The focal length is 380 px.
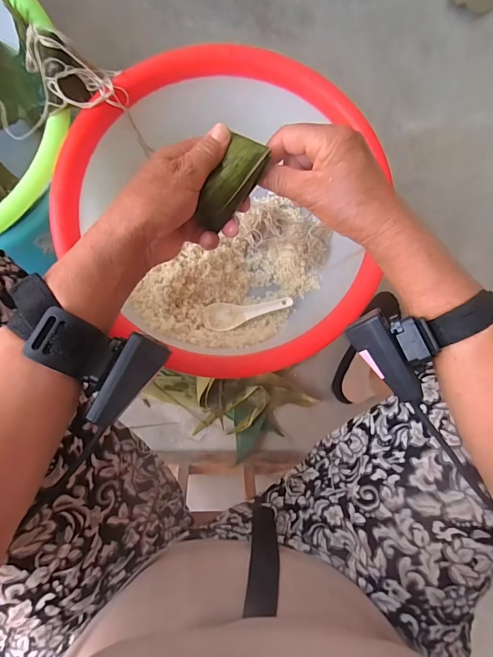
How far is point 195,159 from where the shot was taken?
0.917ft

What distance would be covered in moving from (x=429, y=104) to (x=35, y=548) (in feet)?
3.627

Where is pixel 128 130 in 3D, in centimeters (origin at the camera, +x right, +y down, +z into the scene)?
(-14.6, -24.3, 46.4)

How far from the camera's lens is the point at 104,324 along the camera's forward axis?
25.9 cm

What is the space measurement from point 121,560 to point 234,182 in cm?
32.2

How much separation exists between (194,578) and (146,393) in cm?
47.2

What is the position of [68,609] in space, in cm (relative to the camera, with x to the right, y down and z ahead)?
(-13.6, 21.6, 29.0)

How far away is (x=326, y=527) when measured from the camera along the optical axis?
1.179 feet

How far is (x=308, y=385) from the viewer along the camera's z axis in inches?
30.63

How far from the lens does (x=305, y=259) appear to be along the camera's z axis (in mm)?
526

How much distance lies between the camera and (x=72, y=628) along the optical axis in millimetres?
287

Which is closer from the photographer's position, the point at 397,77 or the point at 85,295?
the point at 85,295

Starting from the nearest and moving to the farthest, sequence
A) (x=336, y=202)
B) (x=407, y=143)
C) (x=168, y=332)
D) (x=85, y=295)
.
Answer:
(x=85, y=295)
(x=336, y=202)
(x=168, y=332)
(x=407, y=143)

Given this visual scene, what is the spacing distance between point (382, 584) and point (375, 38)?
109.2 centimetres

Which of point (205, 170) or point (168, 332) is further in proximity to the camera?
point (168, 332)

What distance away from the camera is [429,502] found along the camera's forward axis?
313 millimetres

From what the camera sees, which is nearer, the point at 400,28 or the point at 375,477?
the point at 375,477

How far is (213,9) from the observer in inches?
35.32

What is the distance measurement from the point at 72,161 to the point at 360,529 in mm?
468

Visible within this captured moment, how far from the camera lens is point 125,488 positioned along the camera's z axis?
0.349m

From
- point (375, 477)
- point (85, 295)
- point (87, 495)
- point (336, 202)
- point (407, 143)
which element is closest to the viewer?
point (85, 295)

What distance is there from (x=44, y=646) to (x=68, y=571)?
0.170 ft

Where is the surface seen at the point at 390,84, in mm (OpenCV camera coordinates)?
(350, -592, 914)
